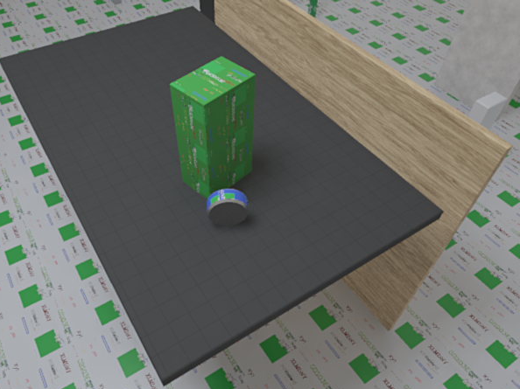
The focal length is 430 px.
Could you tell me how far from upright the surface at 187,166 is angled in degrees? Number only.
0
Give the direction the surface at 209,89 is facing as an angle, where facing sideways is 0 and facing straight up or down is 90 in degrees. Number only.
90
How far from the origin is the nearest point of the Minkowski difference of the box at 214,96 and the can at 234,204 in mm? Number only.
37
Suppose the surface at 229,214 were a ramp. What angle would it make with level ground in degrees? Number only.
90
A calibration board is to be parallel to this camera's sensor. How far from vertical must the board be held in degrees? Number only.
48
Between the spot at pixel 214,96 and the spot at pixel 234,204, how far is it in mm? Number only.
213
